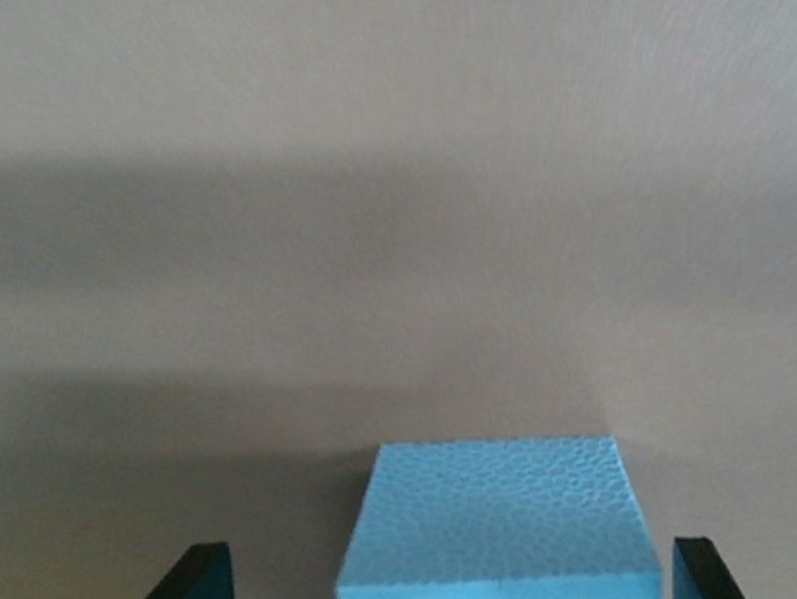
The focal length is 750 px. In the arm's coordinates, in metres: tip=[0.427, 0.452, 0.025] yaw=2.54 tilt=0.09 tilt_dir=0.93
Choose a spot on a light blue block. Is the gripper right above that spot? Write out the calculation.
Light blue block: pixel (499, 598)
Where the gripper would land: (454, 553)
Error right in the picture ≈ 0.010 m
Error up in the picture ≈ 0.013 m (measured in the arm's xy plane; from this camera angle, the point appears below the landing spot)
Picture right, in the arm's axes = (cos(yaw), sin(yaw)) = (cos(2.54), sin(2.54)) = (-0.824, 0.566)
Picture up, in the arm's axes = (-sin(yaw), cos(yaw)) = (-0.566, -0.824)
Move = error right × picture right + error up × picture up = 0.010 × (-0.824, 0.566) + 0.013 × (-0.566, -0.824) = (-0.016, -0.005) m
Target = tip + move = (0.427, 0.452) + (-0.016, -0.005) = (0.411, 0.447) m
Length of the move = √((-0.016)² + (-0.005)²) = 0.017 m
Lined up (within 0.02 m)? 0.017 < 0.02, so yes
